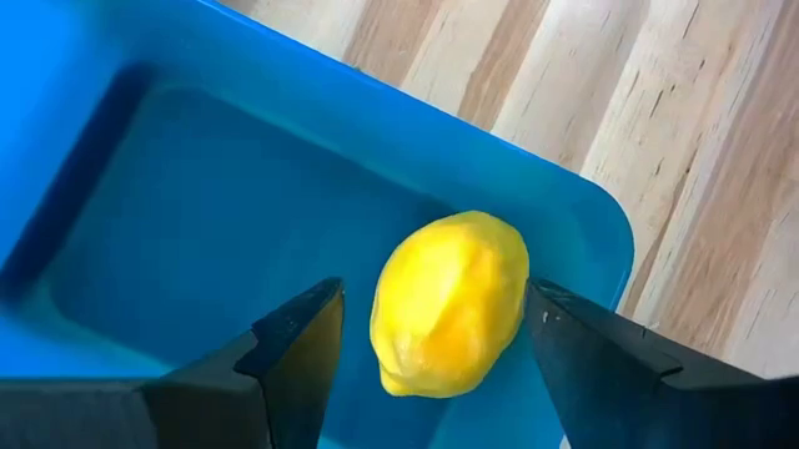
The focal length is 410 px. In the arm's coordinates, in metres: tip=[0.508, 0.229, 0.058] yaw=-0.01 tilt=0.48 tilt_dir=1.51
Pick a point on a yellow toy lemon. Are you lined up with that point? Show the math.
Yellow toy lemon: at (451, 303)
Spot straight below the gripper: (436, 297)
Offset right in the image ≈ 0.004 m
Offset up in the image ≈ -0.002 m
Image right, in the arm's axes = (cos(yaw), sin(yaw)) = (cos(-0.01), sin(-0.01)) = (1.000, -0.010)
Image up, in the arm's axes = (-sin(yaw), cos(yaw)) = (0.010, 1.000)
Move = offset right × image right + offset up × image up = 0.004 × (1.000, -0.010) + (-0.002) × (0.010, 1.000) = (0.004, -0.002) m
New position = tip + move = (0.508, 0.229) + (0.004, -0.002) = (0.512, 0.227) m
Distance to move = √(0.004² + (-0.002)²) = 0.004 m
Lined up (within 0.02 m)? 0.004 < 0.02, so yes
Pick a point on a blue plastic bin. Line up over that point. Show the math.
Blue plastic bin: at (149, 213)
Spot straight below the gripper: (436, 297)
Offset right in the image ≈ -0.109 m
Offset up in the image ≈ 0.031 m
Image right, in the arm's axes = (cos(yaw), sin(yaw)) = (cos(-0.01), sin(-0.01)) = (1.000, -0.010)
Image up, in the arm's axes = (-sin(yaw), cos(yaw)) = (0.010, 1.000)
Move = offset right × image right + offset up × image up = -0.109 × (1.000, -0.010) + 0.031 × (0.010, 1.000) = (-0.109, 0.032) m
New position = tip + move = (0.508, 0.229) + (-0.109, 0.032) = (0.399, 0.261) m
Distance to move = √((-0.109)² + 0.032²) = 0.114 m
Already lined up (within 0.02 m)? 0.114 ≥ 0.02, so no
